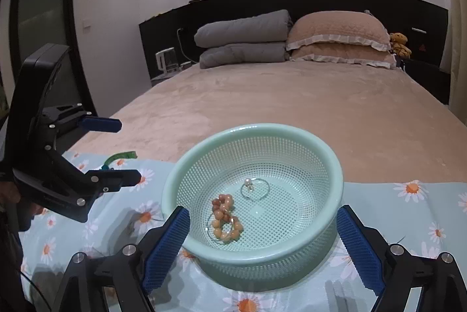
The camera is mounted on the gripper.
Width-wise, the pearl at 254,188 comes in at 4.3 cm.
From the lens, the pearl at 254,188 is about 30.4 cm away.
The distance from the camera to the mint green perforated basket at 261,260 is 14.3 cm.
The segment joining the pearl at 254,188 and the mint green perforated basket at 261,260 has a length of 16.4 cm.
